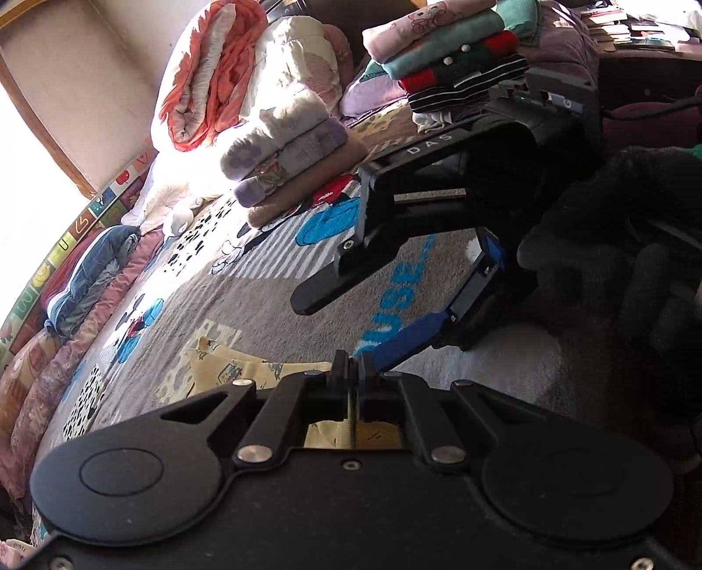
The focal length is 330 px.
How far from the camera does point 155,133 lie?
37.85 inches

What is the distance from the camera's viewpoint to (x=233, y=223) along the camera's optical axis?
2.238 ft

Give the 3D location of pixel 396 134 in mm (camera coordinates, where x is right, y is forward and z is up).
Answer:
(75, 522, 257)

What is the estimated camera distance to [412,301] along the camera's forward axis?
25.7cm

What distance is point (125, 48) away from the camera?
1.26 m

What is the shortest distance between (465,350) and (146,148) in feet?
6.54

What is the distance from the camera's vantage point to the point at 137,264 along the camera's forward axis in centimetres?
108.5

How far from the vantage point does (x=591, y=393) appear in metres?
0.14

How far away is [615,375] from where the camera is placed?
0.14 metres

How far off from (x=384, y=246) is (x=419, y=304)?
0.12 metres

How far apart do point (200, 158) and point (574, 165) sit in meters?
1.09

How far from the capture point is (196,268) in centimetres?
63.6

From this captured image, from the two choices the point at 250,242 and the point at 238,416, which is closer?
the point at 238,416

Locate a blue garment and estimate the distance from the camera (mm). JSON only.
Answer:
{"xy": [92, 272], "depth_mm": 988}

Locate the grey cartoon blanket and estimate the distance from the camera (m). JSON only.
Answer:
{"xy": [395, 281], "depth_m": 0.282}

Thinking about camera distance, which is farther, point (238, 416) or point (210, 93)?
point (210, 93)

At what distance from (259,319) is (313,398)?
0.29 metres

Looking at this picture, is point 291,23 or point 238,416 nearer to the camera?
point 238,416

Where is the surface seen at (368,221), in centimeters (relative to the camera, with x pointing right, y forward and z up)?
(0.6, 13.0, 2.5)

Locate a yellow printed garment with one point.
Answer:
(246,373)
